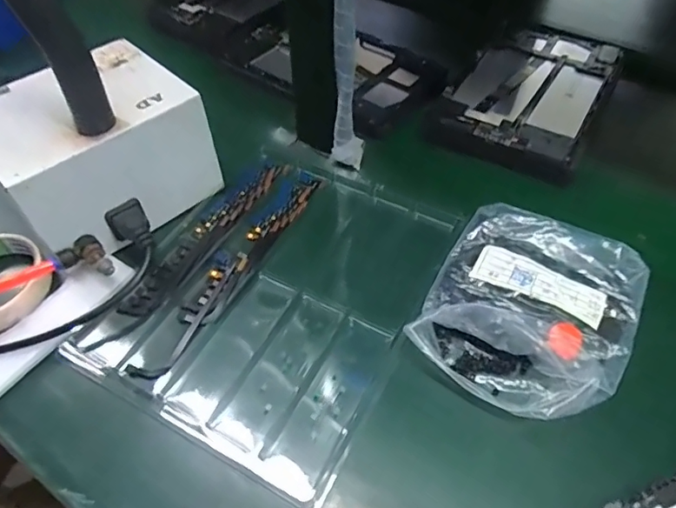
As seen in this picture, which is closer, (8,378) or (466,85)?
(8,378)

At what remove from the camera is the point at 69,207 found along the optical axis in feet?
1.23

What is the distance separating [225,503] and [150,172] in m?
0.26

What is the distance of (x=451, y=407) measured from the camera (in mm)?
341

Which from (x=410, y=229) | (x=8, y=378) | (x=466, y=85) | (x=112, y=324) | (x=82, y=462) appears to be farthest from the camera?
(x=466, y=85)

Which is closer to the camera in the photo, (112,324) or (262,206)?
(112,324)

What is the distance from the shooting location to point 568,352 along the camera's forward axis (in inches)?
13.78

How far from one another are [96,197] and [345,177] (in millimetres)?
218

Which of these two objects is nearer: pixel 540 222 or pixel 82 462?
pixel 82 462

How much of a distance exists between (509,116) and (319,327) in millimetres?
308

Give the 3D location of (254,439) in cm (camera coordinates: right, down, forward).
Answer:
(-5.4, 11.9, 32.2)

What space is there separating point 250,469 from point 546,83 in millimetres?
488

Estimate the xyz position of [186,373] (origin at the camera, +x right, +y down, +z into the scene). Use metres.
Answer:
(-0.108, 0.085, 0.358)

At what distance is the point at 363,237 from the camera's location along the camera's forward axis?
0.45m

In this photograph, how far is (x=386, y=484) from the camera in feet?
1.02

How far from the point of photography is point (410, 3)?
3.685 feet

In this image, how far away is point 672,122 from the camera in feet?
4.39

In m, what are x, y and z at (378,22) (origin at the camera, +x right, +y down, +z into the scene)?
(0.085, -0.486, 1.050)

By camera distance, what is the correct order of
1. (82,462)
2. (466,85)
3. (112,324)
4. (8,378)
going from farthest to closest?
(466,85)
(112,324)
(8,378)
(82,462)

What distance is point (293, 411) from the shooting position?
33.7 cm

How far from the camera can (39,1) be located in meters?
0.30

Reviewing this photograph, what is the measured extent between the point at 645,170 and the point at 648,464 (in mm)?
1354

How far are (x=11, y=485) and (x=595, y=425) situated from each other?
2.851 ft
